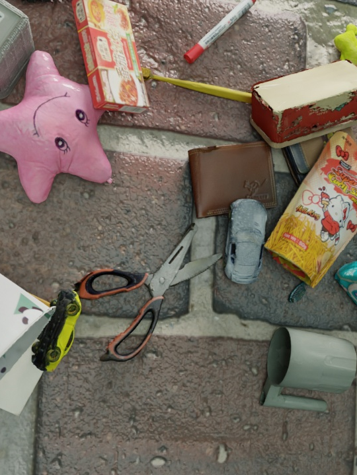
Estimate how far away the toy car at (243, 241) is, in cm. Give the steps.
Opposite edges: (250, 198), (240, 284)
True size ≈ 12.1 cm
Size in pixels = sqrt((250 - 240)^2 + (284 - 198)^2) = 87 px
Focal length ≈ 610 px
Depth = focal length * true size / size in pixels = 610 * 12.1 / 87 = 84.8 cm
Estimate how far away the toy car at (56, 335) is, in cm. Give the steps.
Opposite edges: (74, 290), (40, 370)
True size ≈ 10.9 cm
Size in pixels = sqrt((74 - 40)^2 + (370 - 290)^2) = 87 px
Depth = focal length * true size / size in pixels = 610 * 10.9 / 87 = 76.4 cm
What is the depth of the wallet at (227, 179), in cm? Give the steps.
Opposite edges: (191, 184), (274, 174)
True size ≈ 11.9 cm
Size in pixels = sqrt((274 - 191)^2 + (184 - 174)^2) = 84 px
Depth = focal length * true size / size in pixels = 610 * 11.9 / 84 = 86.4 cm
